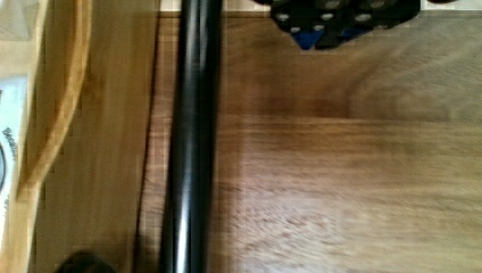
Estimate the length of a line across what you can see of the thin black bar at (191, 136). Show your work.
True span ≈ 1.9 cm
Edge pixels: (172, 135), (214, 138)
Span in pixels = sqrt((214 - 172)^2 + (138 - 135)^2) = 42 px
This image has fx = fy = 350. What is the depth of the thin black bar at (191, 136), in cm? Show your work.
Distance = focal length * true span / span in pixels = 350 * 1.9 / 42 = 15.8 cm
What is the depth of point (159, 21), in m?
0.248
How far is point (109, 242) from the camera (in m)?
0.184
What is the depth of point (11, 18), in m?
0.230
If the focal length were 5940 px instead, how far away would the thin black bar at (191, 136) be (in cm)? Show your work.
Distance = focal length * true span / span in pixels = 5940 * 1.9 / 42 = 268.7 cm
